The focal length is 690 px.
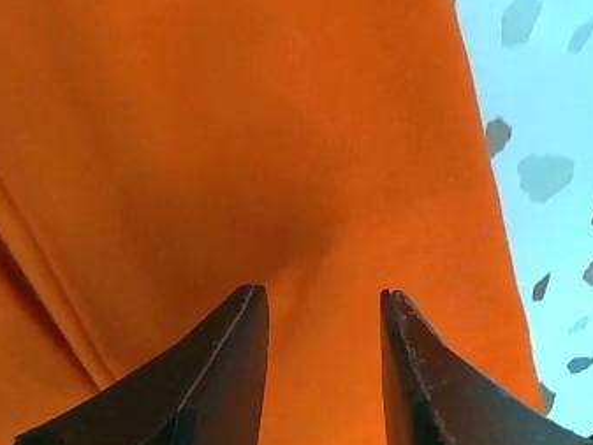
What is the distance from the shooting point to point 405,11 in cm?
15.0

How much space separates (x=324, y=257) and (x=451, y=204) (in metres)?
0.036

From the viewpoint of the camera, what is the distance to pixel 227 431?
0.339 ft

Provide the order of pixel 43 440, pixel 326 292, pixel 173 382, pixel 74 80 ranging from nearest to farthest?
pixel 43 440
pixel 173 382
pixel 74 80
pixel 326 292

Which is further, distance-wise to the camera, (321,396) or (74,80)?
(321,396)

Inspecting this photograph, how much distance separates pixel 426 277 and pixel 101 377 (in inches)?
3.39

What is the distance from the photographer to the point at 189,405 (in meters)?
0.086

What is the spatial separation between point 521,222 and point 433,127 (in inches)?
1.97

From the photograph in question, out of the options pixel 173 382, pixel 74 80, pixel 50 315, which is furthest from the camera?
pixel 50 315

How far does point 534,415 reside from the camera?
0.082 meters

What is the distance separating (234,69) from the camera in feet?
0.477

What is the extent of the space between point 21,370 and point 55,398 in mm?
11

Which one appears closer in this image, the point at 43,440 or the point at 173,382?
the point at 43,440

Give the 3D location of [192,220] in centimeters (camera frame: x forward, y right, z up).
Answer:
(15.9, -2.3, 0.1)

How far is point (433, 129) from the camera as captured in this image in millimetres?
166

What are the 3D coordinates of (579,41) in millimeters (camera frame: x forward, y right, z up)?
(175, 76, 49)

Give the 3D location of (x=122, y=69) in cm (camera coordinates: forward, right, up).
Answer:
(13.9, -3.4, 3.1)

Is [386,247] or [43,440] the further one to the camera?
[386,247]

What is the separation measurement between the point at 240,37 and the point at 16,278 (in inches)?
2.74

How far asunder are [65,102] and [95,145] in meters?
0.010

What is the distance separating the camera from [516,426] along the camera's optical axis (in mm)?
77

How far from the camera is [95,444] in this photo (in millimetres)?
73

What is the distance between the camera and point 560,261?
0.208 meters
